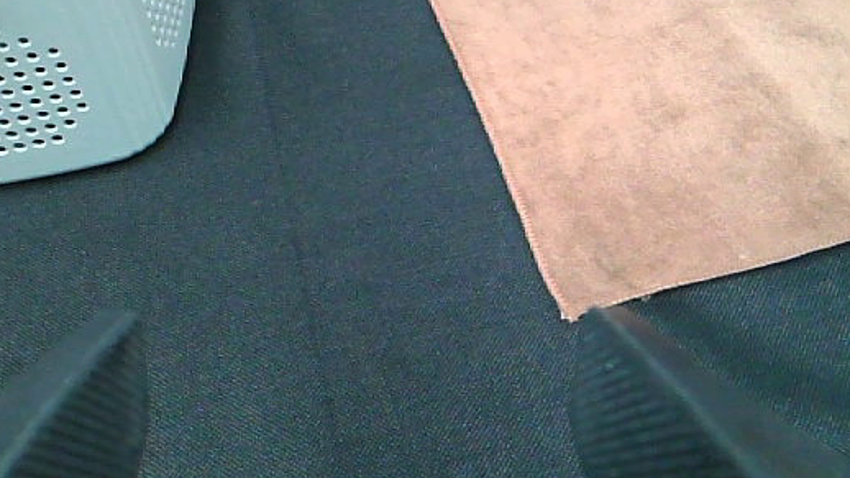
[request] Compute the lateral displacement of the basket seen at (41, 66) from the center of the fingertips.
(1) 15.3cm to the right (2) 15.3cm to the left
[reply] (2)
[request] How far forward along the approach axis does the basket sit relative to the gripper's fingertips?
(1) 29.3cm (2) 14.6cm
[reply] (1)
